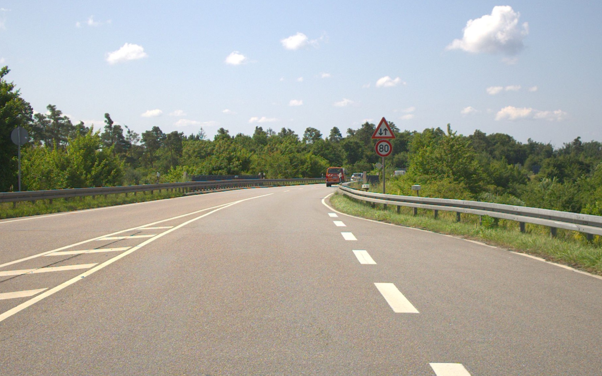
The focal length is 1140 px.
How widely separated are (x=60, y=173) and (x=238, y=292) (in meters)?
44.4

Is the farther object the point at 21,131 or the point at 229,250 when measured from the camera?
the point at 21,131

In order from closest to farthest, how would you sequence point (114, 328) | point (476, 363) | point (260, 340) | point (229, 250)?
1. point (476, 363)
2. point (260, 340)
3. point (114, 328)
4. point (229, 250)

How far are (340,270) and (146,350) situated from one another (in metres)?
7.62

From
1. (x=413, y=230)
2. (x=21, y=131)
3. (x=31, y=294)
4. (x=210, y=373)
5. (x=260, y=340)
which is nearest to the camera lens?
(x=210, y=373)

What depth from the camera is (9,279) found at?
49.1 feet

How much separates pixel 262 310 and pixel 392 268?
562 cm

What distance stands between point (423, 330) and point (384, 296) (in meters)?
2.78

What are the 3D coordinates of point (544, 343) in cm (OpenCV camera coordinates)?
(213, 136, 999)

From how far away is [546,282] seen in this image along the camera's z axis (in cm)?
1546

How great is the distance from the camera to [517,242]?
22405 mm

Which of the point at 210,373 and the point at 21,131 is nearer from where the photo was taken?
the point at 210,373

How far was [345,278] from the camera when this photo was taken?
15.6m

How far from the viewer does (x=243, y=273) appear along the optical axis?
53.0 feet

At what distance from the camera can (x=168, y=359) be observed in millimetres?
8982

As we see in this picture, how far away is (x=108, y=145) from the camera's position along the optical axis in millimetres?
70130

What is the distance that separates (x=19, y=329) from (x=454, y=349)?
402cm

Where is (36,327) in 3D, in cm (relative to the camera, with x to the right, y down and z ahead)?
(-249, 130, 1068)

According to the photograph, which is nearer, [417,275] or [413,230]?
[417,275]

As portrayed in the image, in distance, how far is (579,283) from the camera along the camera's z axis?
1546 cm

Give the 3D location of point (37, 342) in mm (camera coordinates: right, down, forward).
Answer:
(-2278, 1328, 9830)

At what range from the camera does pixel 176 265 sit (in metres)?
17.4

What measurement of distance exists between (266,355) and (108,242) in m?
13.6
